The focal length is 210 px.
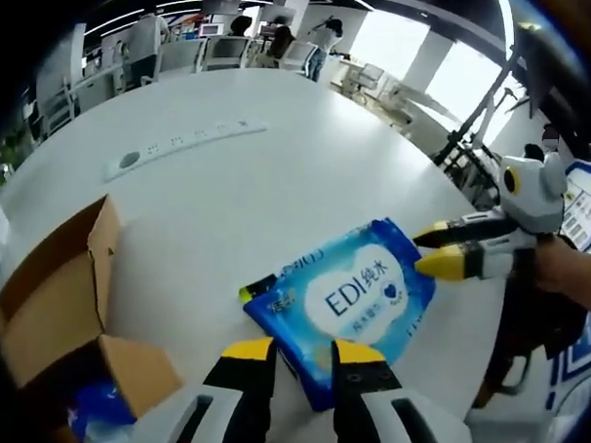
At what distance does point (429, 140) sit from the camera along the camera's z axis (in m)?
1.636

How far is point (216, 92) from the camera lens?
0.454 m

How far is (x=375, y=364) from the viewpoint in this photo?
0.238 feet

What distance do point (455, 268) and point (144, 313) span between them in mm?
282

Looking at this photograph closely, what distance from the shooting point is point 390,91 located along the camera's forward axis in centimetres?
336.0

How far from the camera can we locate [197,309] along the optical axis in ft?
0.501

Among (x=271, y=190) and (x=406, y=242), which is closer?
(x=406, y=242)

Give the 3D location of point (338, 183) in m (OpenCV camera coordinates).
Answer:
(0.064, -0.058, 0.301)

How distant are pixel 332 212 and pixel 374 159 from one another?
20.8 centimetres

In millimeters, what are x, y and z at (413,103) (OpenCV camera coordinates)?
(1135, -1212, 1552)

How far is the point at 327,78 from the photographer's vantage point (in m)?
3.142

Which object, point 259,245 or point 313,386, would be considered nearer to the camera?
point 313,386

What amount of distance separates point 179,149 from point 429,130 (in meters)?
2.098

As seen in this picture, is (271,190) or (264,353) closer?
(264,353)

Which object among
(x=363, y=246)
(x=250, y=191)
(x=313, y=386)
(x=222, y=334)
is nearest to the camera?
(x=313, y=386)

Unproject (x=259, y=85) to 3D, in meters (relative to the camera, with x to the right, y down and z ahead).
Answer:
(-0.116, -0.439, 0.547)

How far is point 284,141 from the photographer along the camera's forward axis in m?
0.340

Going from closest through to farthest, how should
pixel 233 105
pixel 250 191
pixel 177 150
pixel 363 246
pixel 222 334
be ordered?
pixel 222 334
pixel 363 246
pixel 250 191
pixel 177 150
pixel 233 105

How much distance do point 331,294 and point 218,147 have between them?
0.885 feet

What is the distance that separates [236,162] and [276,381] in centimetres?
27.0

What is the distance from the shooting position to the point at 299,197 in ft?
0.861

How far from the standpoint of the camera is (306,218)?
0.243 meters

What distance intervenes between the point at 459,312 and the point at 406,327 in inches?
6.13
